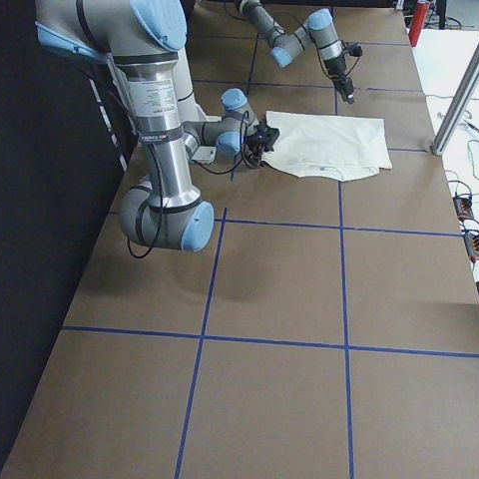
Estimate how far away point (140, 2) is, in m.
0.580
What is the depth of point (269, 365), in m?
0.975
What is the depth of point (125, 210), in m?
0.844
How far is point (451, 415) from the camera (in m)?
0.908
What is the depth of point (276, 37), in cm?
137.6
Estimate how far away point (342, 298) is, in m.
1.088
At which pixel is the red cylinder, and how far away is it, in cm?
(421, 15), 196.0 cm
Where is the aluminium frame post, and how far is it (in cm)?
(471, 82), 117.4 cm
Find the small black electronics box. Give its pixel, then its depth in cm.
(462, 205), 138.0 cm
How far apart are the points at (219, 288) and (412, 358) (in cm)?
57.5
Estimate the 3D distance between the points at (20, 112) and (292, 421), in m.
0.982
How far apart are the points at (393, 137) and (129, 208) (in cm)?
110.1
